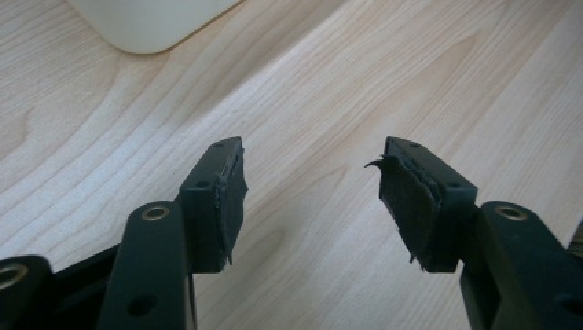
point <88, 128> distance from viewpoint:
5.9in.
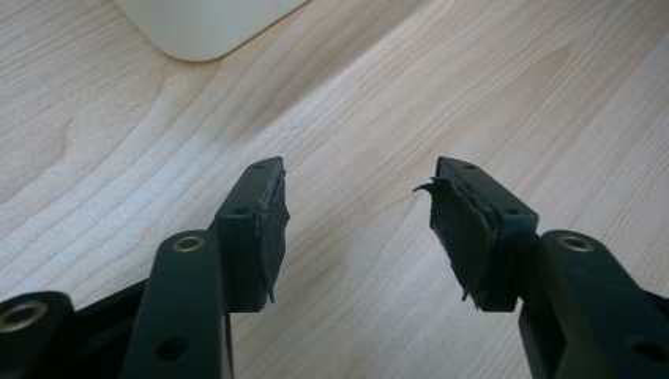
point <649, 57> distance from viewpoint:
8.5in.
